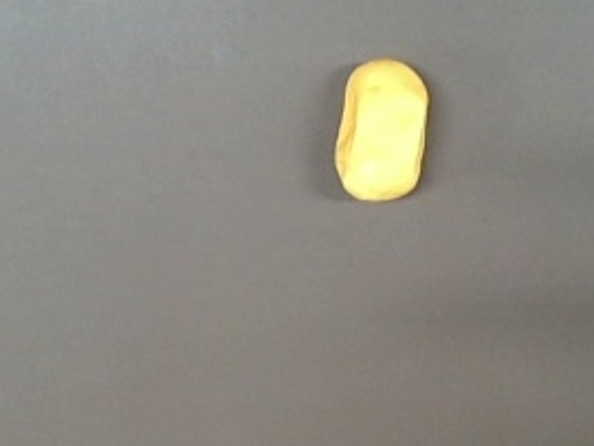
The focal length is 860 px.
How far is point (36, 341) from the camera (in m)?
0.65
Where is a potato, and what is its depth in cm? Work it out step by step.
Pixel: (383, 132)
Opposite edges: (375, 200), (389, 60)
Size in the image = √((389 − 375)² + (200 − 60)²) = 141 px
Actual size ≈ 9.1 cm
Distance = focal length × actual size ÷ size in the image = 860 × 9.1 ÷ 141 = 55.5 cm
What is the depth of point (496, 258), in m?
0.61
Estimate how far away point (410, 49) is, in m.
0.58
